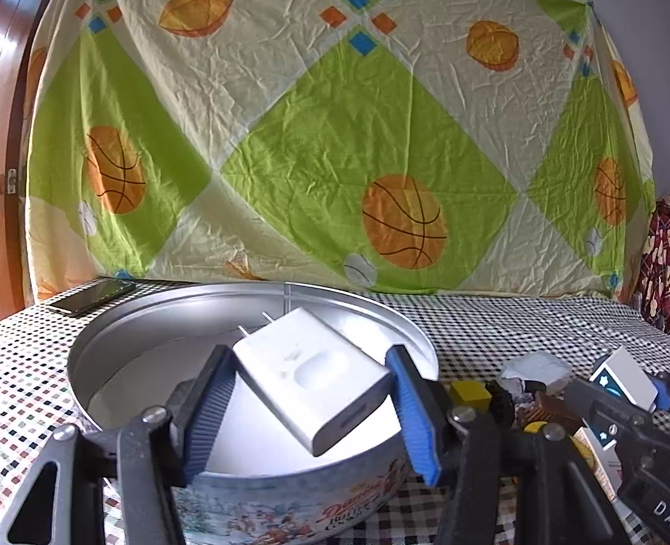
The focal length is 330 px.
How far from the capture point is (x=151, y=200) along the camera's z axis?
48.0cm

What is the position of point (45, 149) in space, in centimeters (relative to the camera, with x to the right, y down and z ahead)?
(-55.0, -23.9, 40.0)

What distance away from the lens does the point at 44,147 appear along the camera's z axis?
1.302 feet

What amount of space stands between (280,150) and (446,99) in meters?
0.300

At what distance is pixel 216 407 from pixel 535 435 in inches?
3.74

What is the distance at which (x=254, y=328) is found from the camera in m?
0.354

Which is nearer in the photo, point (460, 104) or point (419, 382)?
point (419, 382)

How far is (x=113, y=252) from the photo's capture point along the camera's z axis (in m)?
0.481

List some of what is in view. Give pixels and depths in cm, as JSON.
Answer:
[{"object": "white charger", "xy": [313, 379], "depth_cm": 10.1}, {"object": "round cookie tin", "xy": [266, 500], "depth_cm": 10.2}]

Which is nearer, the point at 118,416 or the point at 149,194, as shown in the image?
the point at 118,416

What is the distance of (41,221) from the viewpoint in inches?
16.94

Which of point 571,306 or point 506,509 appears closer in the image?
point 506,509

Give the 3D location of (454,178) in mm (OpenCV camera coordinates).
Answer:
(208, -161, 515)

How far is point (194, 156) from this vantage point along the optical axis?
0.479 m

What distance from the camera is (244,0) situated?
40.1 cm

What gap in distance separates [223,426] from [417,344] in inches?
6.08

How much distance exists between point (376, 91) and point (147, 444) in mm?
542

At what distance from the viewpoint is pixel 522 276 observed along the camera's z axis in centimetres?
57.9
